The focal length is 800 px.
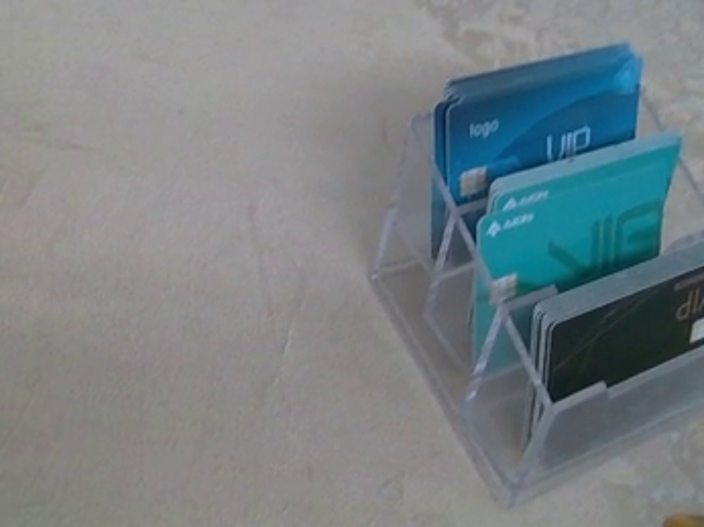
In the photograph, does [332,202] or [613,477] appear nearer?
[613,477]

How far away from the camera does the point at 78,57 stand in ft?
1.04

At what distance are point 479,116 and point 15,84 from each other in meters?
0.18

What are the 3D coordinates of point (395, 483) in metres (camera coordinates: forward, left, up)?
(0.264, -0.014, -0.072)

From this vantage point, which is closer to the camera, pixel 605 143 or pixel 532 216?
pixel 532 216

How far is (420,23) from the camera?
15.50 inches

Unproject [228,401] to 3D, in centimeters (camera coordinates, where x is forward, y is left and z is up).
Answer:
(26.0, 4.1, -4.6)

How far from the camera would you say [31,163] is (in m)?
0.28

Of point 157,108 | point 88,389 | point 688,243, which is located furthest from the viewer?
point 157,108

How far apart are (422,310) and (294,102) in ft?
0.35

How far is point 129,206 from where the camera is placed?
0.29 meters

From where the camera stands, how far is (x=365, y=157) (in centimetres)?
33.6

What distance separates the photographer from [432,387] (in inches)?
11.29

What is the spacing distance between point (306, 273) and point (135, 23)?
0.14 meters

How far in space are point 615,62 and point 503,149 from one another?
0.189 ft

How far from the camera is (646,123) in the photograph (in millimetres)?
403

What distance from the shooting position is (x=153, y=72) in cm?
32.5
